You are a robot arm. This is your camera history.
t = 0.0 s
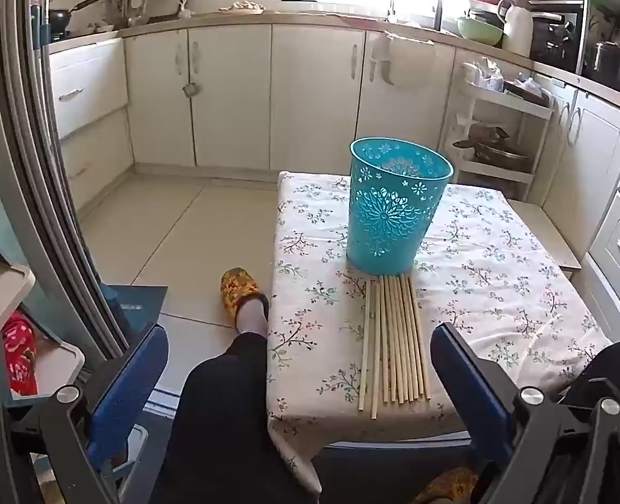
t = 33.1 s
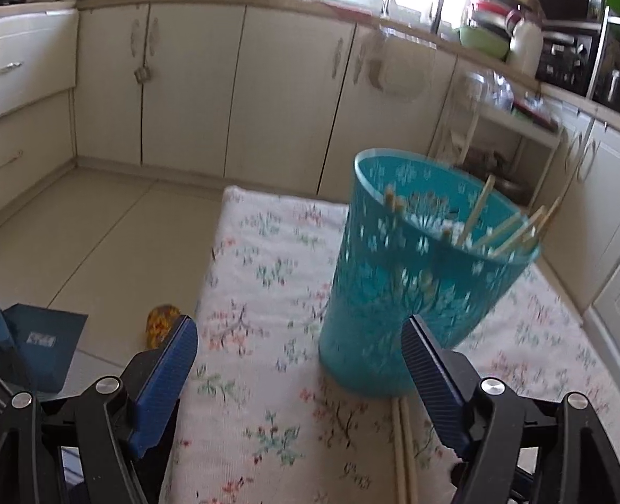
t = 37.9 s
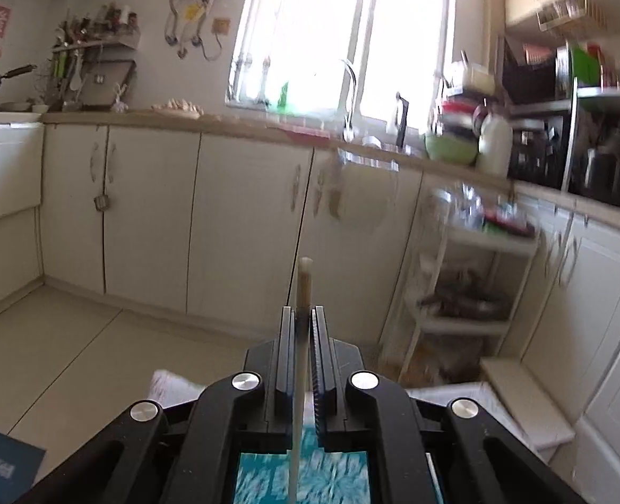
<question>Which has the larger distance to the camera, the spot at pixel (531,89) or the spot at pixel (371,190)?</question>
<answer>The spot at pixel (531,89) is more distant.</answer>
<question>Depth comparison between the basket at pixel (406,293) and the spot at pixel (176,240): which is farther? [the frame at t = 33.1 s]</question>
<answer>My answer is the spot at pixel (176,240).</answer>
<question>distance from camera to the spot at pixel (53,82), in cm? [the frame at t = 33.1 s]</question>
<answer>The depth is 80.9 cm.</answer>
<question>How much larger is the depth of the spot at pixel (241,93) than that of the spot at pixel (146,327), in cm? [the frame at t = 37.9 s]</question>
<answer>My estimate is 34.0 cm.</answer>
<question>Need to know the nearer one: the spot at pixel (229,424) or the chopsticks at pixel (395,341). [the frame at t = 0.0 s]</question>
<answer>I'd say the spot at pixel (229,424).</answer>
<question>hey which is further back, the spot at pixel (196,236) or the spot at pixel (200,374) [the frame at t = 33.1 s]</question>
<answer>The spot at pixel (196,236) is the more distant one.</answer>
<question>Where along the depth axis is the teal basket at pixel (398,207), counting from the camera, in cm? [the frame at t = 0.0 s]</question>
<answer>About 36.3 cm from the camera.</answer>
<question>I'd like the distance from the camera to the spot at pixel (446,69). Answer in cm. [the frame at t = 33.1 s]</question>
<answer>Roughly 91.8 cm.</answer>
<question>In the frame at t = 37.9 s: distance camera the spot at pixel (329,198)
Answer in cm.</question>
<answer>The camera is 98.9 cm from the spot at pixel (329,198).</answer>
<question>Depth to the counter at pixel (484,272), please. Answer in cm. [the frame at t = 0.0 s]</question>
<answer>It's about 45.9 cm away.</answer>
